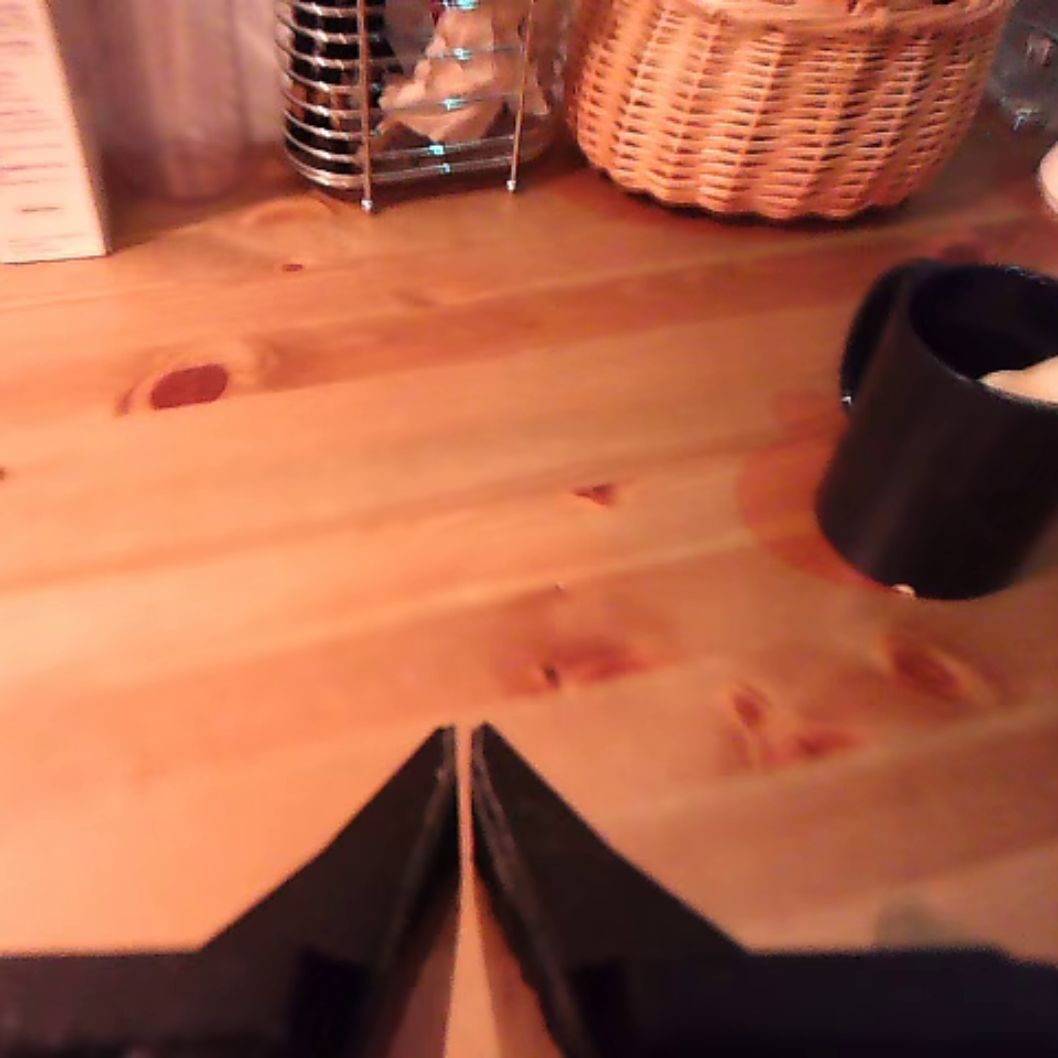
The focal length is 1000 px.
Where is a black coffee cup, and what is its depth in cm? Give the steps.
Position in the image: (951, 472)
Edge pixels: (942, 597), (1003, 268)
Apparent span = sqrt((1003 - 942)**2 + (597 - 268)**2) = 335 px
True span ~ 12.3 cm
Distance from the camera = focal length * true span / apparent span = 1000 * 12.3 / 335 = 36.7 cm
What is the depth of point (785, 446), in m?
0.439
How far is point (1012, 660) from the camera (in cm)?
36.4
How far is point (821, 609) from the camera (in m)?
0.378
